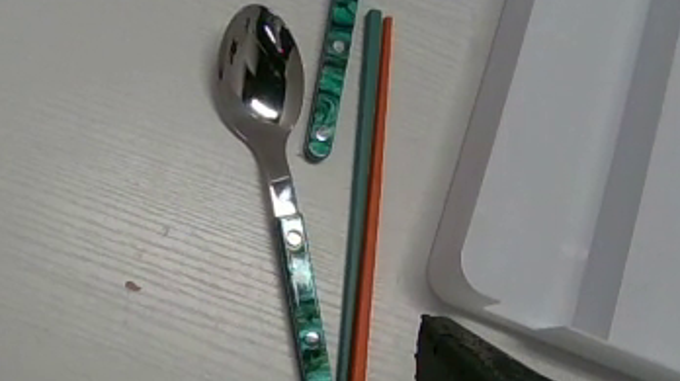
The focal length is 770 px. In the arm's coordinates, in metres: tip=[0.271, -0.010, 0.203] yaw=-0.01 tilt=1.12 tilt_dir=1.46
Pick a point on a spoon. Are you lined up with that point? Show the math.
Spoon: pixel (288, 237)
Spot straight below the gripper: (125, 377)
Offset right in the image ~ 0.072 m
Offset up in the image ~ 0.065 m
Image right, in the arm's axes = (cos(yaw), sin(yaw)) = (cos(-0.01), sin(-0.01)) = (1.000, -0.010)
Image up, in the arm's axes = (-sin(yaw), cos(yaw)) = (0.010, 1.000)
Move = offset right * image right + offset up * image up = 0.072 * (1.000, -0.010) + 0.065 * (0.010, 1.000) = (0.073, 0.064) m
Goal = tip + move = (0.271, -0.010) + (0.073, 0.064) = (0.344, 0.054) m
Distance to move = sqrt(0.073**2 + 0.064**2) = 0.097 m
Lined up (within 0.02 m)? 0.097 >= 0.02, so no
